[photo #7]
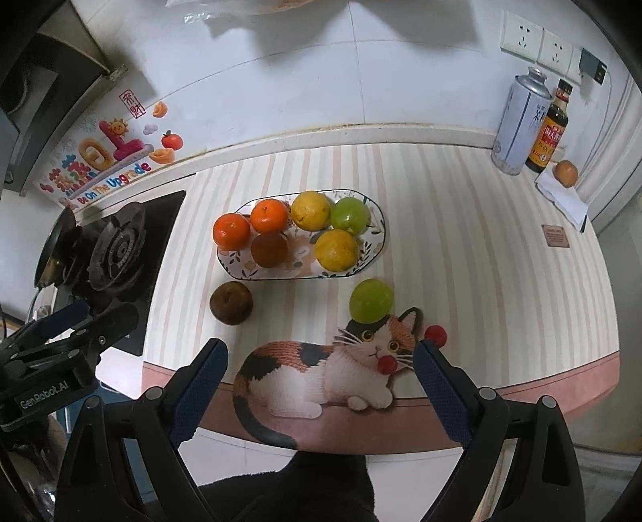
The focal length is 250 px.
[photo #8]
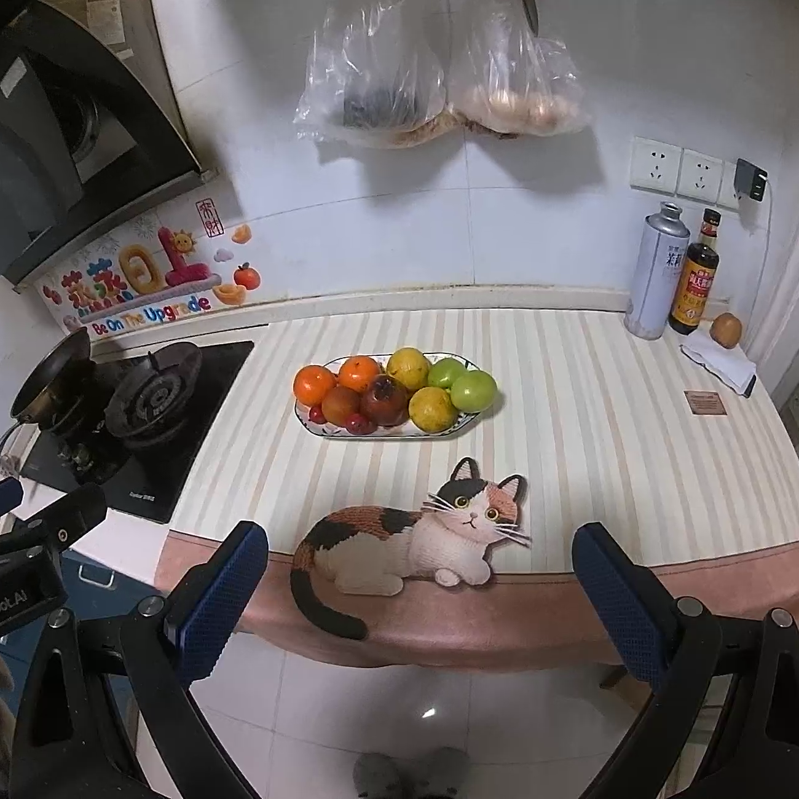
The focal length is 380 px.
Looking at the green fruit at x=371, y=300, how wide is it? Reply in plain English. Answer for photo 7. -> Around 2.2in, I'd say.
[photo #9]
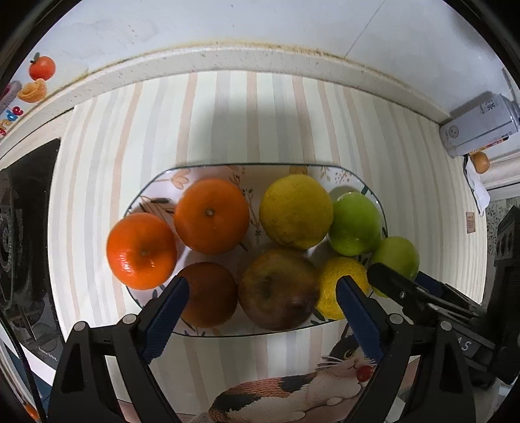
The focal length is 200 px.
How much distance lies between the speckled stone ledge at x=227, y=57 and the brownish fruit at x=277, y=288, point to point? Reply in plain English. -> Roughly 10.4in in a straight line.
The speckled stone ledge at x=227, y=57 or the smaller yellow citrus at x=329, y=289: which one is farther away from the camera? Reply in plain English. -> It would be the speckled stone ledge.
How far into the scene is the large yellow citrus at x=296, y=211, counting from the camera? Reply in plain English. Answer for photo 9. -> 5.5in or so.
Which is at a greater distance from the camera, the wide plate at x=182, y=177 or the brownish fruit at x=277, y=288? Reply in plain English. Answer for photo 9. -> The wide plate is further.
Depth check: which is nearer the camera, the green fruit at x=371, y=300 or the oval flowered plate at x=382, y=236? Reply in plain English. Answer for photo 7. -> The nearer one is the green fruit.
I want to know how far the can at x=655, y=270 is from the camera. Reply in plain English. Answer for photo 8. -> Maybe 19.1in.
